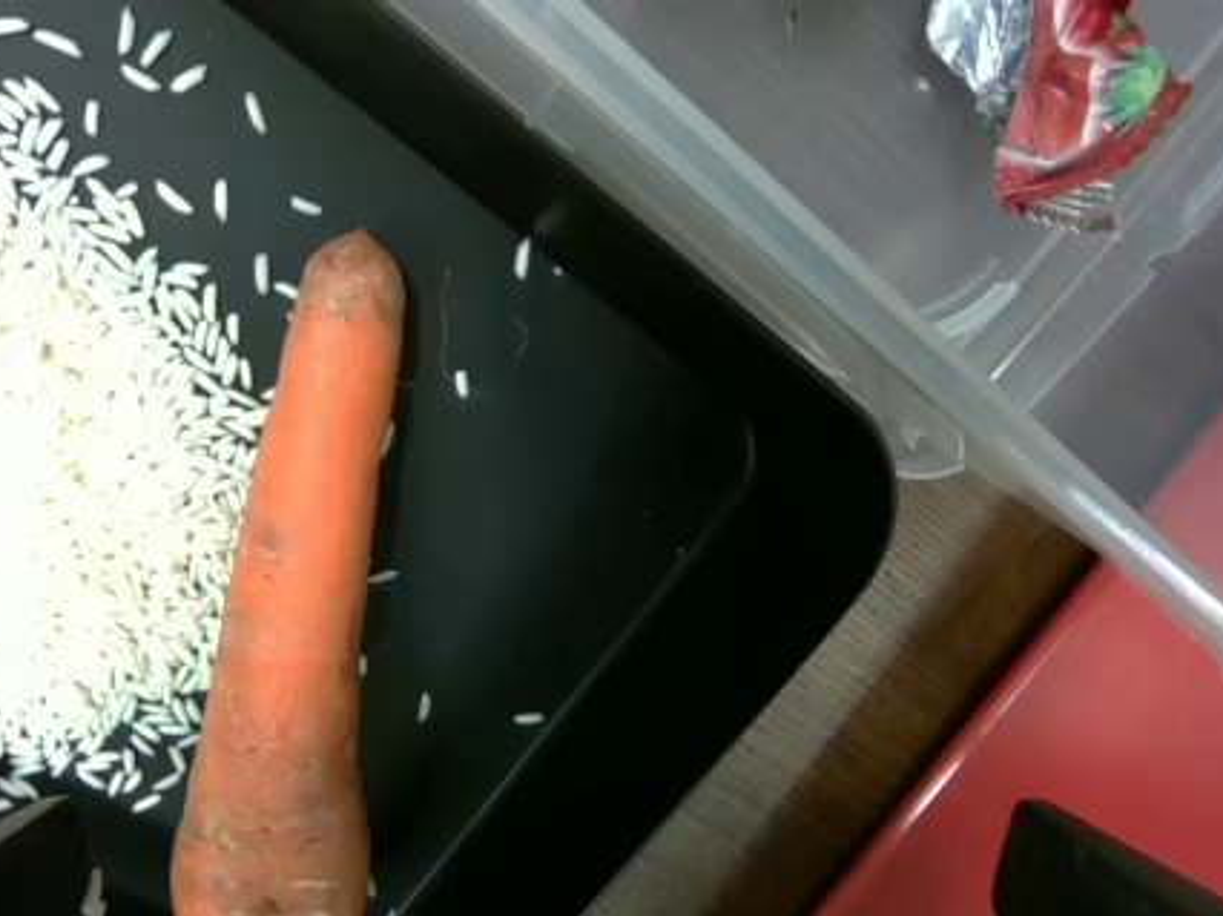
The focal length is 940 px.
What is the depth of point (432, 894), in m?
0.22
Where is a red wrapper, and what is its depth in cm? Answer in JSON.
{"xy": [1103, 90], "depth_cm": 15.7}
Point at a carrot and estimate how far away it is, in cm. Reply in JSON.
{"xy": [268, 874], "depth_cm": 17.0}
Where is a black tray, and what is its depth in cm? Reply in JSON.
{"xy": [644, 501], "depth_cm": 19.7}
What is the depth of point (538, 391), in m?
0.18
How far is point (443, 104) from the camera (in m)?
0.15
